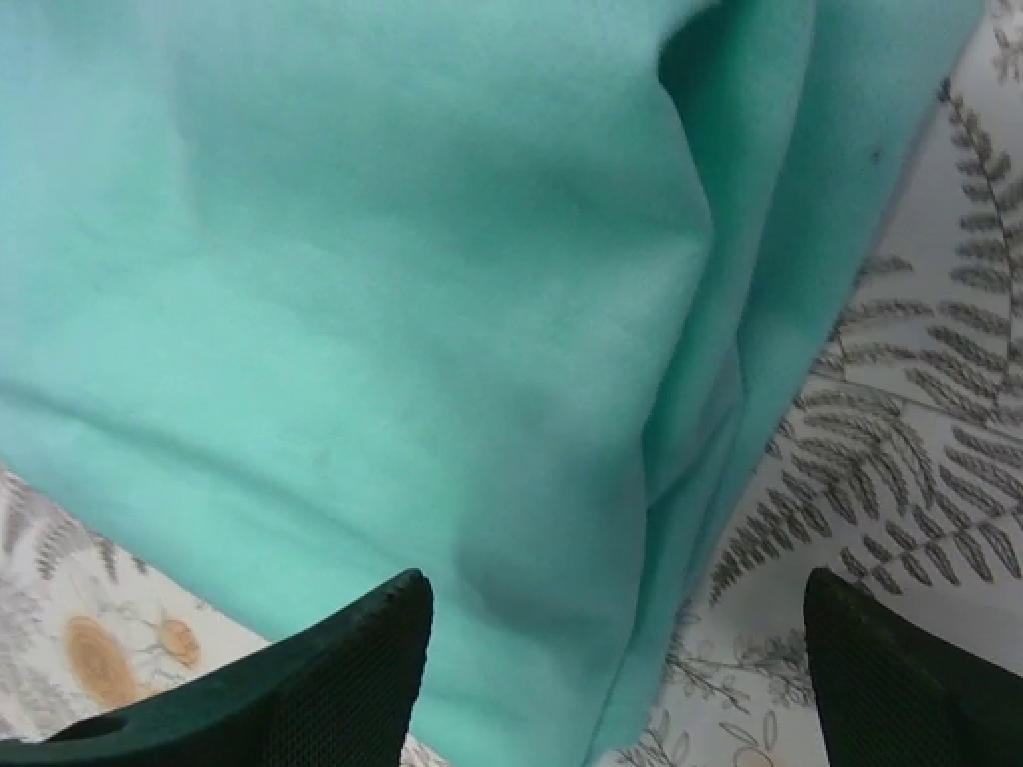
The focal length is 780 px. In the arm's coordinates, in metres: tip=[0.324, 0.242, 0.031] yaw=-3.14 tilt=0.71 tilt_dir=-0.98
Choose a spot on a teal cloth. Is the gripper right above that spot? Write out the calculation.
Teal cloth: at (455, 289)
Spot straight below the gripper: (615, 586)
Gap right in the image ≈ -0.024 m
Gap up in the image ≈ 0.055 m
Image right, in the arm's axes = (cos(yaw), sin(yaw)) = (cos(-3.14), sin(-3.14)) = (-1.000, -0.002)
Image up, in the arm's axes = (-sin(yaw), cos(yaw)) = (0.002, -1.000)
Move = gap right × image right + gap up × image up = -0.024 × (-1.000, -0.002) + 0.055 × (0.002, -1.000) = (0.024, -0.055) m
New position = tip + move = (0.324, 0.242) + (0.024, -0.055) = (0.348, 0.187) m
Distance to move = √(0.024² + (-0.055)²) = 0.060 m
Lined up (within 0.02 m)? 0.060 ≥ 0.02, so no
